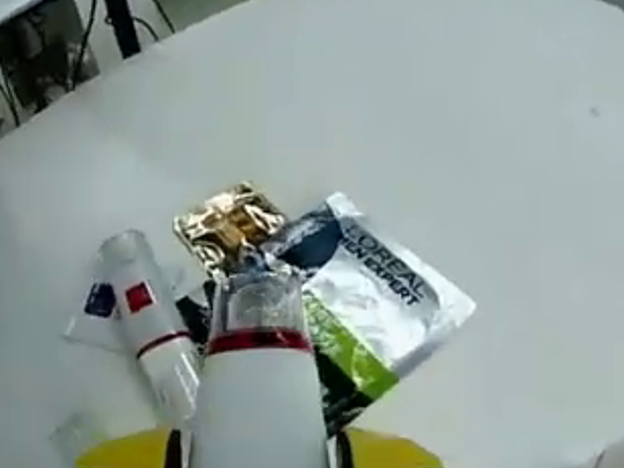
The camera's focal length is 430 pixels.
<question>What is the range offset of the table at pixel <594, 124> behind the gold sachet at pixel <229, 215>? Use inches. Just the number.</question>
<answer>2.6</answer>
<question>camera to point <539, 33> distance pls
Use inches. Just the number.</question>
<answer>19.0</answer>
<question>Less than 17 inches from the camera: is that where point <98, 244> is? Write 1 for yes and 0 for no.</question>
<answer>1</answer>
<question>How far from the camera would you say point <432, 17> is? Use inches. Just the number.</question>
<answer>19.7</answer>
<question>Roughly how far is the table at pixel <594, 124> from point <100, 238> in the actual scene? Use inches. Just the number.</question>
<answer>17.7</answer>
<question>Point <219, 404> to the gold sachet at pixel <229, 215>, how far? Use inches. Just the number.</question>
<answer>7.2</answer>
